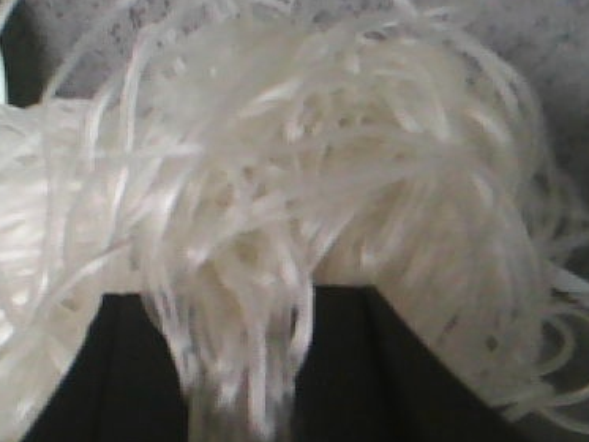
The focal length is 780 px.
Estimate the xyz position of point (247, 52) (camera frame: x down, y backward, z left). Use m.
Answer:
(-0.029, -0.133, 0.008)

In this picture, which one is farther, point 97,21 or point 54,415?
point 97,21

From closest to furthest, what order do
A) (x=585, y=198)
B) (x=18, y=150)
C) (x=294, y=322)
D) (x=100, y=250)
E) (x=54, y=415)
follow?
(x=54, y=415) → (x=294, y=322) → (x=100, y=250) → (x=18, y=150) → (x=585, y=198)

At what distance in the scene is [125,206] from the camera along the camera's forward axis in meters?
0.124

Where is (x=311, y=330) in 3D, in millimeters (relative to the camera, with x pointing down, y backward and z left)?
(14, -101, -2)

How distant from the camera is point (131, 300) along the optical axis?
0.345 feet

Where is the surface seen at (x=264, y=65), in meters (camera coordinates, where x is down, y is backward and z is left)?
(-0.026, -0.131, 0.005)

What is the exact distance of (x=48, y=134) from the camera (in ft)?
0.474

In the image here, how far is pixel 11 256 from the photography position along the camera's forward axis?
0.141 meters

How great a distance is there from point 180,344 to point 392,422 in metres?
0.030

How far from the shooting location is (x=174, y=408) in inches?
3.34

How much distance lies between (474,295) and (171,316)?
0.053 m

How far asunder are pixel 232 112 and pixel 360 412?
5.6cm

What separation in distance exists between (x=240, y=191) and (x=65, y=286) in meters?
0.034

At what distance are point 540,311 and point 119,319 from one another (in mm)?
76

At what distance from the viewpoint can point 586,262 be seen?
8.79 inches

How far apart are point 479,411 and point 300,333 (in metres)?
0.026

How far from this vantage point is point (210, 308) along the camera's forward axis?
0.109m

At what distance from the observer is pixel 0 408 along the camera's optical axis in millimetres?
134

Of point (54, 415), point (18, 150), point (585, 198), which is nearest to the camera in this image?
point (54, 415)

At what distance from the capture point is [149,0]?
9.74 inches

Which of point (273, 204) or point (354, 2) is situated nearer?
point (273, 204)
